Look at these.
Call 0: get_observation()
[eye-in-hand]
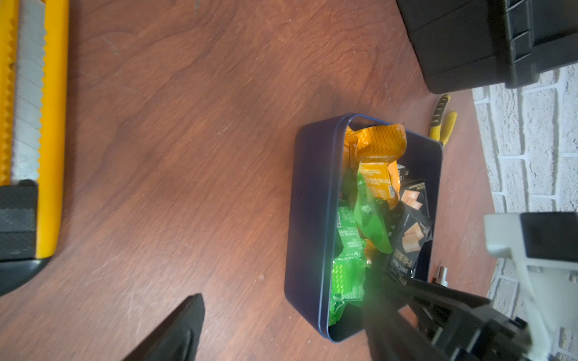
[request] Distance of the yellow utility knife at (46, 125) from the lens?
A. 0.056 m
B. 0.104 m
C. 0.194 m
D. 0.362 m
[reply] B.
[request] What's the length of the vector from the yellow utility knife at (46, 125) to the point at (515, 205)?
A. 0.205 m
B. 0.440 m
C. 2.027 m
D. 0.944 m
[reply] D.
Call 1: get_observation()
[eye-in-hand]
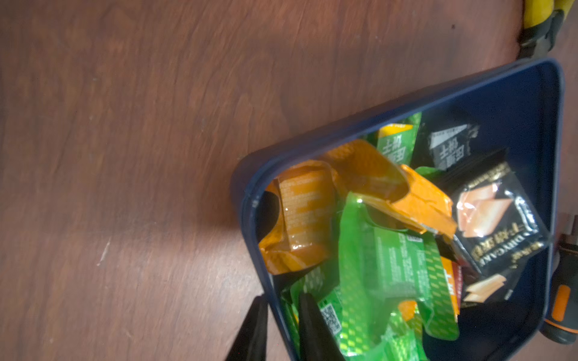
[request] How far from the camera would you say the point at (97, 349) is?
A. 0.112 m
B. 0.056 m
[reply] A.
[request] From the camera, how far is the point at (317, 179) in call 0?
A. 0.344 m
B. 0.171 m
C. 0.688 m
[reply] B.
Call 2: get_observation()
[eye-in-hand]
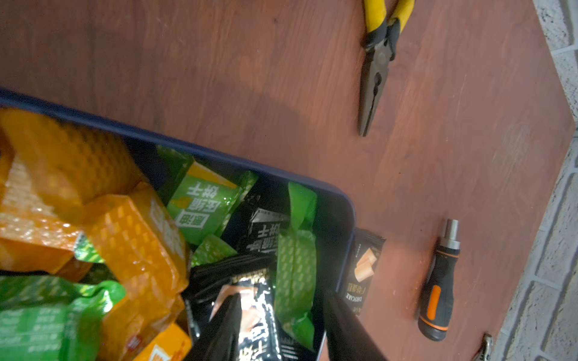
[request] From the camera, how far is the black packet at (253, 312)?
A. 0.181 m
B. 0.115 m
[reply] B.
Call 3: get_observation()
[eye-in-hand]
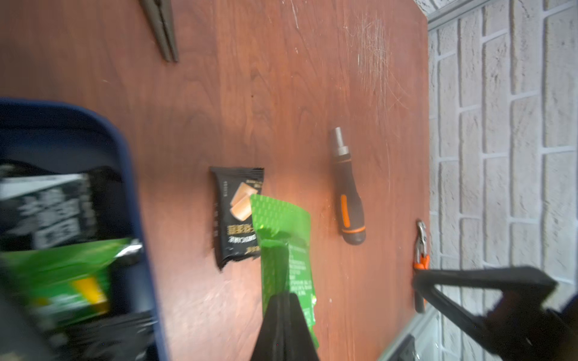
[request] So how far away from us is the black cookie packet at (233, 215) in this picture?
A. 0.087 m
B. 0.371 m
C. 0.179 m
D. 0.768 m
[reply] C.
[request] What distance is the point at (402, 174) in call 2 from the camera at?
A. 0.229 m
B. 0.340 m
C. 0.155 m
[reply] A.
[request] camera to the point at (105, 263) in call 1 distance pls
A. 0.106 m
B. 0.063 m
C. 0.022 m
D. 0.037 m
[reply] A.
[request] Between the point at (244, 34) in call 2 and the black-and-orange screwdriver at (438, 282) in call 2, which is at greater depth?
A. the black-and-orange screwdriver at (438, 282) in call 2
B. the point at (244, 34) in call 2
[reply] A.
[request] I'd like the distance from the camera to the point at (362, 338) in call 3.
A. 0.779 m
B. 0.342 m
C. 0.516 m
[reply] B.
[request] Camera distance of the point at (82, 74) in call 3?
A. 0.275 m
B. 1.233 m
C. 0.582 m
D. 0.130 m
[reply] D.
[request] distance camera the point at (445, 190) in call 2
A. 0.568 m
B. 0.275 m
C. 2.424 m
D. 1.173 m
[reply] B.
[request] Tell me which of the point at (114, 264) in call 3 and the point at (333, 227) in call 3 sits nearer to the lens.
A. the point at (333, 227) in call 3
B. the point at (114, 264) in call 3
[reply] B.
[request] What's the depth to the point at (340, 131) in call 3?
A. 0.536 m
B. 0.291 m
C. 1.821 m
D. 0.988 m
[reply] B.
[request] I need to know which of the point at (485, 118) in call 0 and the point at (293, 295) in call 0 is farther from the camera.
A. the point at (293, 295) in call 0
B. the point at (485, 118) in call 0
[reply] B.
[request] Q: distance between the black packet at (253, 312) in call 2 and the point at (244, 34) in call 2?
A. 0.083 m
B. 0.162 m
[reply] B.
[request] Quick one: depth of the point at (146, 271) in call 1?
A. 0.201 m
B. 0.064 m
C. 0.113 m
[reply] C.
